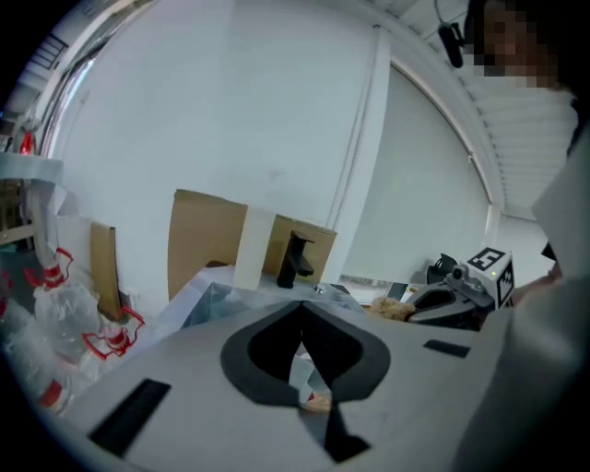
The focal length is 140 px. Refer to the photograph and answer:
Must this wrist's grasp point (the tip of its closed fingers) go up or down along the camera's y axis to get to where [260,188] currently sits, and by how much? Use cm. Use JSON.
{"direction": "up", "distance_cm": 21.4}

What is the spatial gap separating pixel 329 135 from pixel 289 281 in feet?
1.856

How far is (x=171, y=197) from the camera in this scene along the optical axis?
39.9cm

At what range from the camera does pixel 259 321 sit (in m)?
0.073

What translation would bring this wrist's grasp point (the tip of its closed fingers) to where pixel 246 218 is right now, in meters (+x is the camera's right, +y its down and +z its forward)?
(-0.126, -0.088, 0.200)

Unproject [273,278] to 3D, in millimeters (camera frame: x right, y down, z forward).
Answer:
(-81, 149, 446)

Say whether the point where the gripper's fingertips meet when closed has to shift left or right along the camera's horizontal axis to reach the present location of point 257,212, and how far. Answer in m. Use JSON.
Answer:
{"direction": "left", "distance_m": 0.100}

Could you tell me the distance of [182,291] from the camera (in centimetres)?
24.0

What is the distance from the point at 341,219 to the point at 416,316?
0.432 m

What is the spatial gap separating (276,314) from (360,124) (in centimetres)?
72.8

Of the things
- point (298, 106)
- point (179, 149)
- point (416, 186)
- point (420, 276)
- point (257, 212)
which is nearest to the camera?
point (257, 212)

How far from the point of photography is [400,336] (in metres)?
0.045

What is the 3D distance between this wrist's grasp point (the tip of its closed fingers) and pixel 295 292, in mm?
319

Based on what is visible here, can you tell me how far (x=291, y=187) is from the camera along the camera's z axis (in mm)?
490

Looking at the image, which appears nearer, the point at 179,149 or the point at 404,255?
the point at 179,149

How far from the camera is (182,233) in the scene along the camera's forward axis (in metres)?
0.419

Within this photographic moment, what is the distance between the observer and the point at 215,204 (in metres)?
0.428

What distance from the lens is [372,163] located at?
1.677ft

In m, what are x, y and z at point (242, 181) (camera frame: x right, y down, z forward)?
(-0.191, -0.185, 0.450)

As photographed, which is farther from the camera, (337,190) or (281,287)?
(337,190)

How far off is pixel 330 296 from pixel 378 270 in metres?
0.598

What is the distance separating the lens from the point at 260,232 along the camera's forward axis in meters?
0.324

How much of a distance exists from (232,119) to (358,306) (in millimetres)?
792

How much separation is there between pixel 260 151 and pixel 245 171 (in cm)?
8.7

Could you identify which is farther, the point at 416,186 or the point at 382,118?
the point at 416,186

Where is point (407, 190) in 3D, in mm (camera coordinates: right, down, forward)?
(756, -300, 787)

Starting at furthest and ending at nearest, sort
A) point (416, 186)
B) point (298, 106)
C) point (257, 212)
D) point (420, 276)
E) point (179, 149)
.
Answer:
point (420, 276)
point (416, 186)
point (298, 106)
point (179, 149)
point (257, 212)
